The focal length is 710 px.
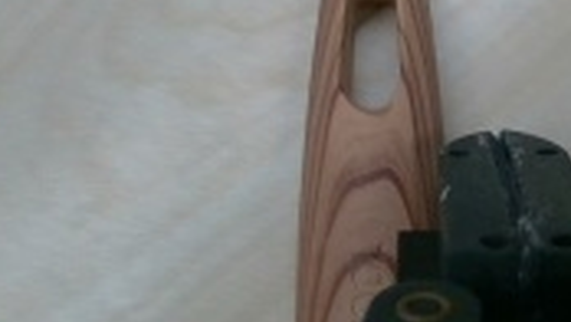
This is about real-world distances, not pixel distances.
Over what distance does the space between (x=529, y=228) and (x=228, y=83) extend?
0.07 metres

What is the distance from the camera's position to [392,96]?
0.12 m

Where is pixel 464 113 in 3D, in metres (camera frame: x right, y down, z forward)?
(0.031, -0.008, 0.121)

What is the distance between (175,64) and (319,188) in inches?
1.38

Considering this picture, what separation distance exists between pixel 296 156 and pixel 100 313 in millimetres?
41

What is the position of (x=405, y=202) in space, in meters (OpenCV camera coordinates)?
(0.017, 0.006, 0.097)

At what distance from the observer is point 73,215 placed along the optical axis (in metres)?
0.13

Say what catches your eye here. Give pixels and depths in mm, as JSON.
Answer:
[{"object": "wooden handle", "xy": [362, 156], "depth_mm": 106}]

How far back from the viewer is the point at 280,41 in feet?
0.42

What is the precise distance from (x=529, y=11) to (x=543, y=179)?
0.05 meters

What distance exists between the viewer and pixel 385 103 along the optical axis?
12.3 centimetres

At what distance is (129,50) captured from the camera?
0.432ft

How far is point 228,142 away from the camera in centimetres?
12.7

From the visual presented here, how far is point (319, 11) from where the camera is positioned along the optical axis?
0.13m

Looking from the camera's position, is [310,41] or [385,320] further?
[310,41]

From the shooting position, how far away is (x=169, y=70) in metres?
0.13

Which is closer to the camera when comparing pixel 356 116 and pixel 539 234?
pixel 539 234
